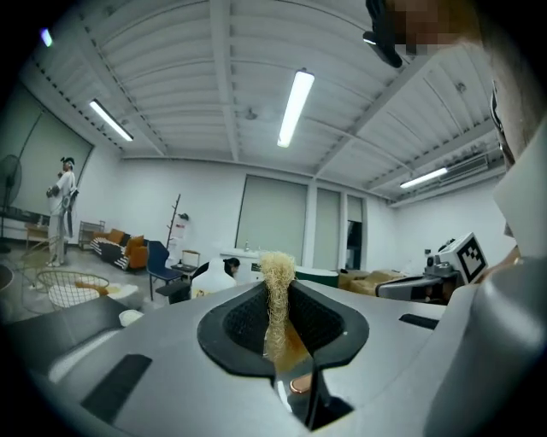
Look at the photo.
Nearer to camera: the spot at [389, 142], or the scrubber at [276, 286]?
the scrubber at [276, 286]
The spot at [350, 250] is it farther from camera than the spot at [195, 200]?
yes
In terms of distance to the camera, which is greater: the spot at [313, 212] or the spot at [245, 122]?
the spot at [313, 212]
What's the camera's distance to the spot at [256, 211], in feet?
approx. 9.8 ft
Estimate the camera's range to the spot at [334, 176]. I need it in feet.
approx. 10.4 ft
